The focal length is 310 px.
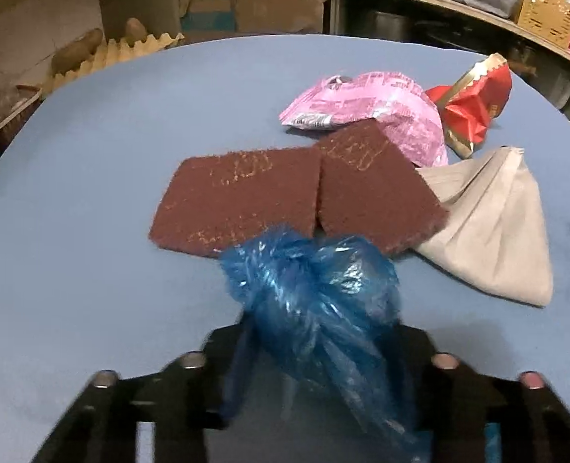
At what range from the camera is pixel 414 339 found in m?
0.09

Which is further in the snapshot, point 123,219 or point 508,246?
point 123,219

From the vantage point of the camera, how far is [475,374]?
0.06 metres

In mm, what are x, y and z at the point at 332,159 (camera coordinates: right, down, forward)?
(25, -39, 162)

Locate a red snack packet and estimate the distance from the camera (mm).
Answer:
(472, 106), 183 mm

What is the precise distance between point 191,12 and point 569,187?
784 mm

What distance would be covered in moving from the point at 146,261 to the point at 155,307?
0.091ft

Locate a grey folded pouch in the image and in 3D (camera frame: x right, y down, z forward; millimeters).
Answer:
(492, 230), at (101, 0, 126)

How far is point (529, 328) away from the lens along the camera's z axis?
0.11m

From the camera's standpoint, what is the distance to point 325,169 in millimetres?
159

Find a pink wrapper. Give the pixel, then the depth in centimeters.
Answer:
(367,106), 17.4 centimeters

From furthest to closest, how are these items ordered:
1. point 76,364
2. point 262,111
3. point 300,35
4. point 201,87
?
point 300,35, point 201,87, point 262,111, point 76,364

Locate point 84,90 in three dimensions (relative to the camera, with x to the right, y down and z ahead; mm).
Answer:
(-267, -180, 306)

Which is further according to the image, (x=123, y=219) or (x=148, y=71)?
(x=148, y=71)

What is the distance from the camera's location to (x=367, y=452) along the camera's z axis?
8.9 cm

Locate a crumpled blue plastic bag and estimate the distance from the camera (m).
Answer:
(318, 299), 0.091 m

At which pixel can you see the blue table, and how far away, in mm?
(69,299), 133 mm

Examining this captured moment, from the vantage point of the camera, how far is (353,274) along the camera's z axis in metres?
0.09

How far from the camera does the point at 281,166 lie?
0.507 ft

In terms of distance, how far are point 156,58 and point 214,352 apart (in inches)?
15.05

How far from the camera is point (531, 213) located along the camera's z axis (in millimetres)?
119

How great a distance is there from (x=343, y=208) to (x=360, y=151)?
0.04m
